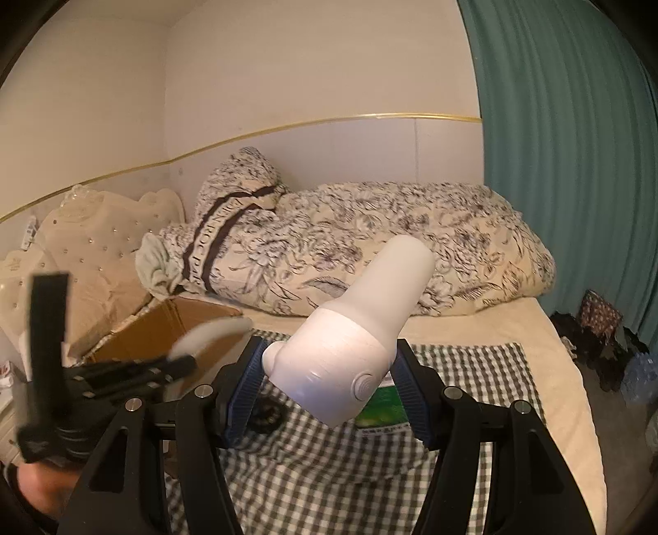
Q1. distance camera the point at [511, 175]
No need to be exact. Write numbers in words.
A1. Ninety-six centimetres.

Q2. I'd like the distance from the camera to the point at [506, 244]. No need to be exact. Write numbers in words.
A2. Fifty-seven centimetres.

Q3. Judging from the image, how far is the point at [439, 315] from the point at [506, 244]? No need to be exact. Write numbers in words.
A3. Twenty-eight centimetres.

Q4. The point at [298, 128] farther than the point at [439, 315] by? No need to be exact. Write numbers in words.
A4. Sixty-two centimetres.

